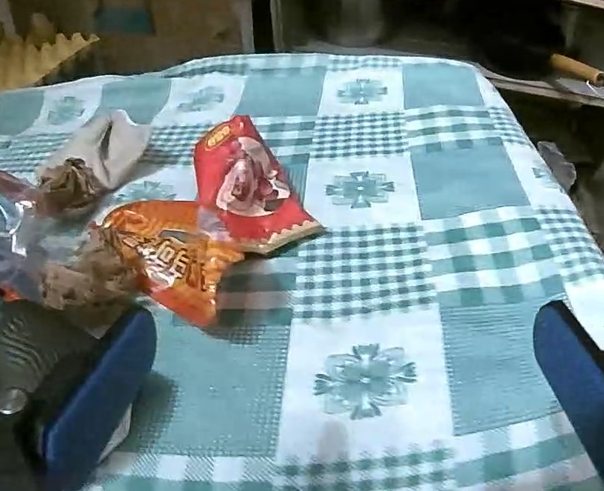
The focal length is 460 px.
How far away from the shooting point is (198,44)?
720 millimetres

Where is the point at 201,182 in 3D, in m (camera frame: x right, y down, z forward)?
(-0.069, -0.041, 0.308)

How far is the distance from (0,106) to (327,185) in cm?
42.0

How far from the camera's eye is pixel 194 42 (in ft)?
2.37

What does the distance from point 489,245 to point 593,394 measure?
0.682 feet

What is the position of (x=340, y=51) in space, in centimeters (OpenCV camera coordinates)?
(7.2, -37.7, 84.5)

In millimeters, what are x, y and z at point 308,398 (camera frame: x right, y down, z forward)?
(2, 74, 214)

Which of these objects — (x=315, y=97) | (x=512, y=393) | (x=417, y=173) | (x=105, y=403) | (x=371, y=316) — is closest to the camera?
(x=105, y=403)

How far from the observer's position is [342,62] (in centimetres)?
45.6

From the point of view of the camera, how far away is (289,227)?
29.1 centimetres

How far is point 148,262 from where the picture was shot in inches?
10.67

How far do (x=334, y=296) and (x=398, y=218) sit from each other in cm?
7.8

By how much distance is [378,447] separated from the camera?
7.59 inches

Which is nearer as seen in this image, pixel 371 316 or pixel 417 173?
pixel 371 316

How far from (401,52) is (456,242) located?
0.67 m

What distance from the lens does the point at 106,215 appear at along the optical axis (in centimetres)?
31.9

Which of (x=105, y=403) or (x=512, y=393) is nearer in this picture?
(x=105, y=403)

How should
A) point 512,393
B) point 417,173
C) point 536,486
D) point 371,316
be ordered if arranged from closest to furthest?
point 536,486 < point 512,393 < point 371,316 < point 417,173

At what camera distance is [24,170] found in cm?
36.9

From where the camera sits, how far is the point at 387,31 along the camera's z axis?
0.85 metres

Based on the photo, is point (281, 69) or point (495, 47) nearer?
point (281, 69)

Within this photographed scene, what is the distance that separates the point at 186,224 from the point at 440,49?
29.23 inches

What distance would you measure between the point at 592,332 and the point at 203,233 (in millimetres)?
216
